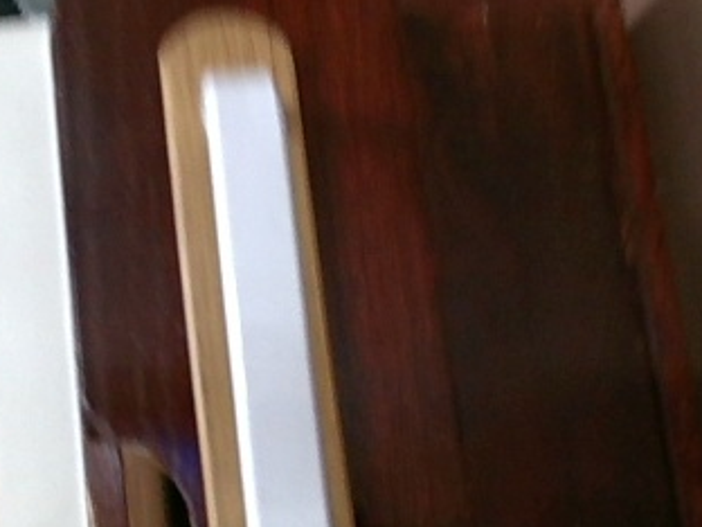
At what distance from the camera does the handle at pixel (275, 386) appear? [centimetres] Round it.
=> Looks like 16 cm.
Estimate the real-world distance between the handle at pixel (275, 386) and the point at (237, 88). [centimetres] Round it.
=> It comes to 6 cm.
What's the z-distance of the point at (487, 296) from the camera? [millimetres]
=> It's 304 mm away.
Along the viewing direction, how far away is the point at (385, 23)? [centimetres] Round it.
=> Somewhere near 20 cm.
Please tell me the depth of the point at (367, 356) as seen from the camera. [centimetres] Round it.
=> Depth: 18 cm.
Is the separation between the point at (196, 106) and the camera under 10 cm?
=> nope
